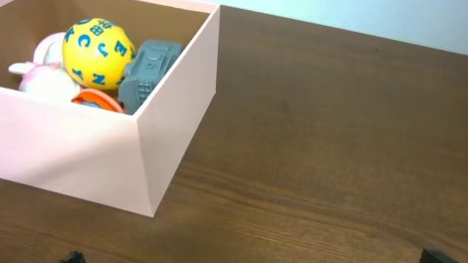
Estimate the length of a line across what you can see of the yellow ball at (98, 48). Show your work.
True size: about 6.2 cm
Opposite edges: (80, 84), (111, 23)
Apparent size = sqrt((111 - 80)^2 + (84 - 23)^2) = 68 px
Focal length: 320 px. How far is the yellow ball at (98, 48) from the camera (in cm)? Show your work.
Distance from the camera = focal length * true size / apparent size = 320 * 6.2 / 68 = 29.2 cm
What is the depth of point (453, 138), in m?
0.382
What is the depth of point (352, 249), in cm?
26.0
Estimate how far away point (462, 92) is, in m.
0.465
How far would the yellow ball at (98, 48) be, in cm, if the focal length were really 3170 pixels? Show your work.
Distance from the camera = focal length * true size / apparent size = 3170 * 6.2 / 68 = 289.0 cm
